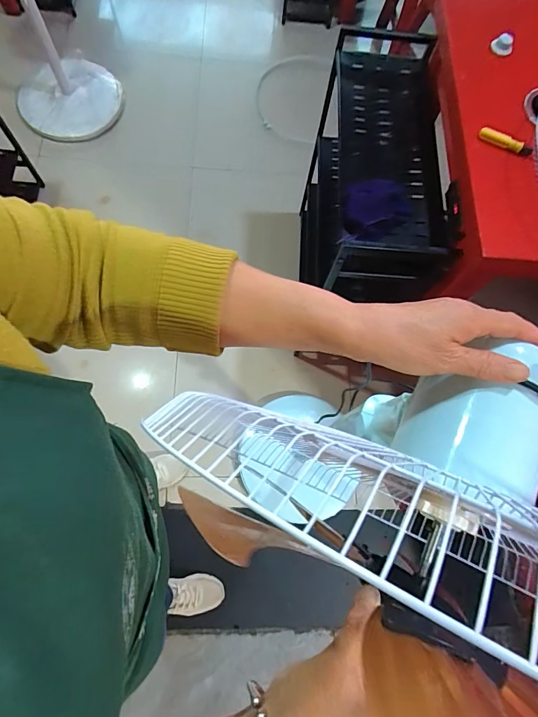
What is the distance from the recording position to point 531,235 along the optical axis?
721mm

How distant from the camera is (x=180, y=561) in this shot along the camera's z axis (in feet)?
3.67

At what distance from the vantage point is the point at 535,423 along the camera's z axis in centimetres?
30.5

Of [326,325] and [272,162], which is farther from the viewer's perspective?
[272,162]

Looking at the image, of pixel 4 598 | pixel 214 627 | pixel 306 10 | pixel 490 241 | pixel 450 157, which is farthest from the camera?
pixel 306 10

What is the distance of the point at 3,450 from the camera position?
17.3 centimetres

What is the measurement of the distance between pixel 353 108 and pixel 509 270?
1.751ft

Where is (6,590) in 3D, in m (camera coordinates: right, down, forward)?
(-0.103, 0.091, 0.155)

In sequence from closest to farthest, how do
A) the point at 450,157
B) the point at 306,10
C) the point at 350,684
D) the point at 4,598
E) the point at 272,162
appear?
the point at 4,598
the point at 350,684
the point at 450,157
the point at 272,162
the point at 306,10

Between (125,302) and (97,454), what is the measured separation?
4.30 inches

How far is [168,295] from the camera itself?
0.930 feet

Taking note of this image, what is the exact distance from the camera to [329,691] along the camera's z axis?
26.7cm

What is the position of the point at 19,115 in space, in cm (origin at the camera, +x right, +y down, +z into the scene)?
(-91.5, -89.3, 144.6)

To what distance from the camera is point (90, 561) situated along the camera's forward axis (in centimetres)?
19.3

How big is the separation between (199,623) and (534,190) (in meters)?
1.30

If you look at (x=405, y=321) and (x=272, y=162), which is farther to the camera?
(x=272, y=162)

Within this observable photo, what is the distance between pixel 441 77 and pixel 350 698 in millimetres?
1196

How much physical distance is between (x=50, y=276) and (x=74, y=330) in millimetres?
50

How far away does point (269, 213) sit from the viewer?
5.223 ft

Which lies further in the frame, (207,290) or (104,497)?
(207,290)

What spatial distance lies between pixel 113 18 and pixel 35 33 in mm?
956

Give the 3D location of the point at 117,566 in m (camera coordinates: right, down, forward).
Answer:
(-0.081, 0.112, 0.211)

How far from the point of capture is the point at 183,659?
1058mm
